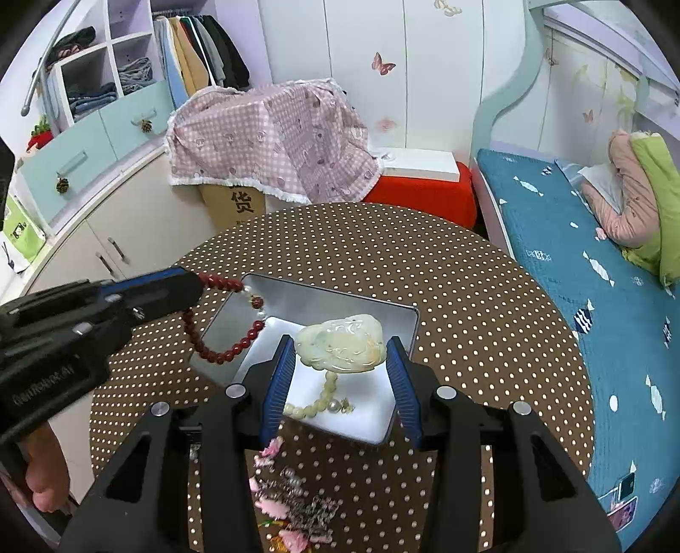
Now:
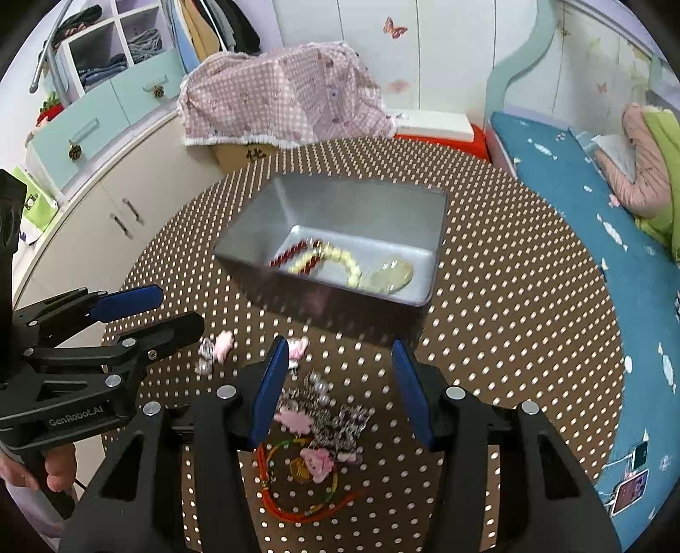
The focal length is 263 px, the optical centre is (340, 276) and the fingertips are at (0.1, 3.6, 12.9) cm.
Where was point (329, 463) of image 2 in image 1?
[303, 542]
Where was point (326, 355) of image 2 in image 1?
[299, 453]
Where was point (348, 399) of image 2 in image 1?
[319, 492]
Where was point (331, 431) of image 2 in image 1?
[305, 516]
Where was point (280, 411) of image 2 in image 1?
[260, 499]
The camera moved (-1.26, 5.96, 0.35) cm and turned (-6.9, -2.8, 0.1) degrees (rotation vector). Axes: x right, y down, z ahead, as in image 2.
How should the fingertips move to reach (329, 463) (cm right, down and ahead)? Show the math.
Match in image 1: (303, 542)
Lens distortion: too large to triangulate
Estimated depth ~ 12.6 cm
Right of the camera ~ -0.7 cm
Down from the camera ~ 11.0 cm
Offset = (right, down, depth) - fingertips = (-0.7, 11.0, 12.6) - (0.1, 3.6, 12.9) = (-0.8, 7.4, -0.3) cm
Between the fingers? no
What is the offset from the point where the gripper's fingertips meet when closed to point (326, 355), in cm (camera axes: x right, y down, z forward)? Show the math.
Match in image 1: (299, 453)
Lens distortion: too large to triangulate
Estimated depth ~ 18.1 cm
Right of the camera ~ -1.0 cm
Down from the camera ~ 5.6 cm
Offset = (right, down, depth) - fingertips = (-1.0, 5.6, 18.1) - (0.1, 3.6, 12.9) = (-1.1, 2.0, 5.2) cm
Between the fingers? no
